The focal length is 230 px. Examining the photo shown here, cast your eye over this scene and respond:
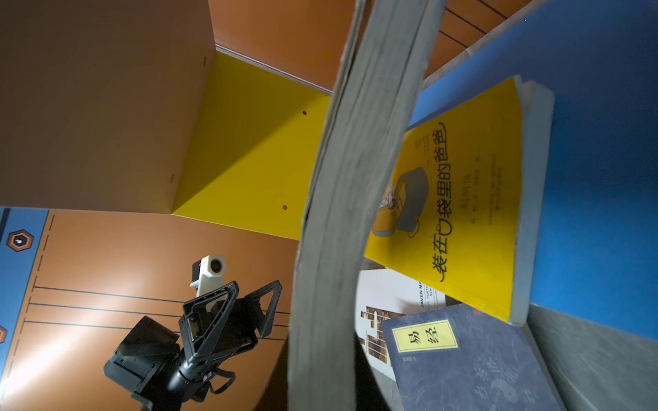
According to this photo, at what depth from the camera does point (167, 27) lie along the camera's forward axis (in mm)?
163

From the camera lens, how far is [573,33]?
0.147 m

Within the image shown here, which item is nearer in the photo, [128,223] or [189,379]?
[189,379]

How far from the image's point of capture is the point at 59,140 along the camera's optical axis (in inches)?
3.81

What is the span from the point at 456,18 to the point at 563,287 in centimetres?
44.8

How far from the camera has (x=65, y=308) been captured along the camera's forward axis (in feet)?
1.785

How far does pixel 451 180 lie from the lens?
0.630 feet

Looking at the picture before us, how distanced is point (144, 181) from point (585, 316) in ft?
0.949

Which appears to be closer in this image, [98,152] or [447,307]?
[98,152]

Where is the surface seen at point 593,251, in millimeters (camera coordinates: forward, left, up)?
(119, -141, -25)

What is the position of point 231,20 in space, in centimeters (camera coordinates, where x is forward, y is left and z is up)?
(52.4, 20.4, 38.1)

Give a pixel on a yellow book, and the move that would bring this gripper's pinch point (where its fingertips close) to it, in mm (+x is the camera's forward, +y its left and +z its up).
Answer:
[463, 199], offset (84, -111, 50)

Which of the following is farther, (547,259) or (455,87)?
(455,87)

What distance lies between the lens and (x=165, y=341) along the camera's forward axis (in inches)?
12.91

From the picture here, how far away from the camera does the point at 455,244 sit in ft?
0.583

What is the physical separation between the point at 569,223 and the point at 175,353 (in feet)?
1.456

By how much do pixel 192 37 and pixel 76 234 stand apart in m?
0.619

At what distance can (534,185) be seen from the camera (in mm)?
142
